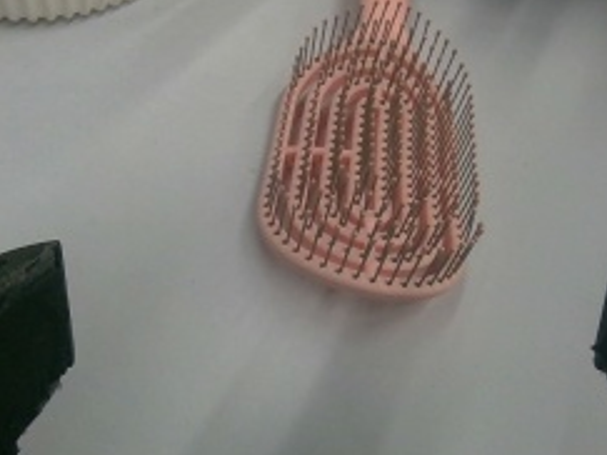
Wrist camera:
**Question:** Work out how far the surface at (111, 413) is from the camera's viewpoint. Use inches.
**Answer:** 5.6 in

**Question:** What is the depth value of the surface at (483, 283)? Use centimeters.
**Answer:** 19.0 cm

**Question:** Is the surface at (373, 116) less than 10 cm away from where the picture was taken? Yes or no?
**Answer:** no

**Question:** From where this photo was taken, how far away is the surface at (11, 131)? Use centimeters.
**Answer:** 19.0 cm

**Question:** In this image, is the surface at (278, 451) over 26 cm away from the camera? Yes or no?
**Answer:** no

